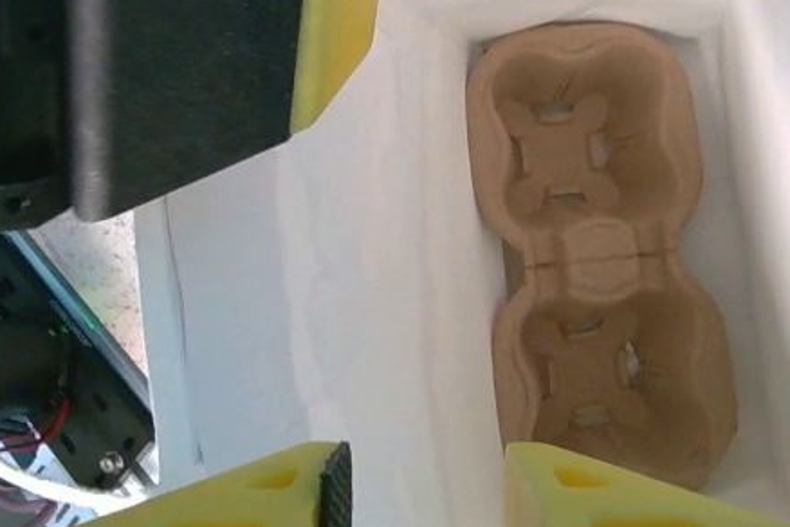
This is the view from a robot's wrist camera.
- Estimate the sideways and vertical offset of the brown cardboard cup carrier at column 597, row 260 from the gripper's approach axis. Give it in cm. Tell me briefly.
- Move the gripper 7.9 cm right and 8.3 cm down.
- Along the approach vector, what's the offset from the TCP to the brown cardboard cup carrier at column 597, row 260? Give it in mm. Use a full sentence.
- Along the gripper's pointing direction, the brown cardboard cup carrier at column 597, row 260 lies ahead of the fingertips by 200 mm.
